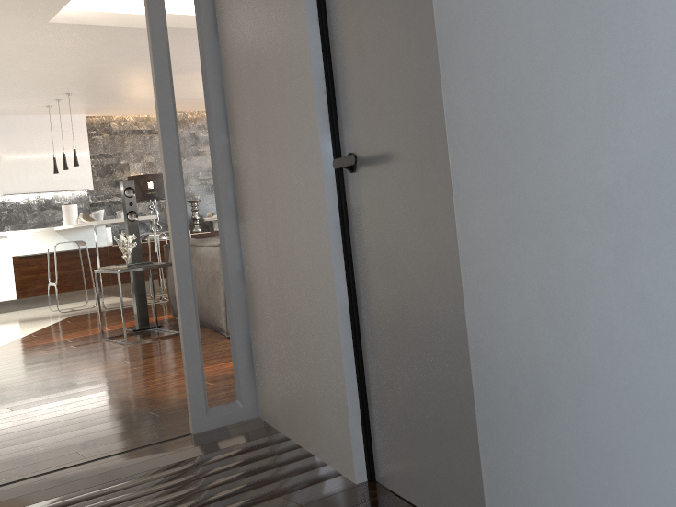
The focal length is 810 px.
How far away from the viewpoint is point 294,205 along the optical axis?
2.75m

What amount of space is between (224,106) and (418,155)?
5.50 feet

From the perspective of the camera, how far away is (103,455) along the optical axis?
3.28 m

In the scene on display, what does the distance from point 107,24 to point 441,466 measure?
5656 mm

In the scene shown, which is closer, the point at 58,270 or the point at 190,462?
the point at 190,462

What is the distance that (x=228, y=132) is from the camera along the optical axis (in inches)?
137

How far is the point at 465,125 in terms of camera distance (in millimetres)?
1291

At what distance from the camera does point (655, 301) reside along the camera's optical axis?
3.06ft

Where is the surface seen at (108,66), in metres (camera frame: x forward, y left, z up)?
(8.41, 2.27, 1.87)

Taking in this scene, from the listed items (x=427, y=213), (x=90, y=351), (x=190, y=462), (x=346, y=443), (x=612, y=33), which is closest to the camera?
(x=612, y=33)

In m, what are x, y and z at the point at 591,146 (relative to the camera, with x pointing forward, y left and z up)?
(1.00, -0.33, 0.14)

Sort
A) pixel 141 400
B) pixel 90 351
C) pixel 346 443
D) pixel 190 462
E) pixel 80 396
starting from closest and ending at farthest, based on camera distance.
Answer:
pixel 346 443, pixel 190 462, pixel 141 400, pixel 80 396, pixel 90 351

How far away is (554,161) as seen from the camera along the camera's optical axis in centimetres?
108

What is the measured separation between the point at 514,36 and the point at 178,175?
240cm

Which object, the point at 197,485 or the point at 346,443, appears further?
the point at 197,485

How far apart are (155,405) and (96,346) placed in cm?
263

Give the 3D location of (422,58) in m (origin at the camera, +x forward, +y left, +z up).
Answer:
(1.90, -0.20, 0.46)

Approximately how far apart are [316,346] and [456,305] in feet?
2.96

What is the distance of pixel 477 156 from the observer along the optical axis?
1.27 m

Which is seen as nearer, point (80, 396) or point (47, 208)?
point (80, 396)

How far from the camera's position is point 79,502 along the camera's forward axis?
273 cm

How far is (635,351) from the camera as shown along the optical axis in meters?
0.98

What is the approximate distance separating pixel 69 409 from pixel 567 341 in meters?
3.59
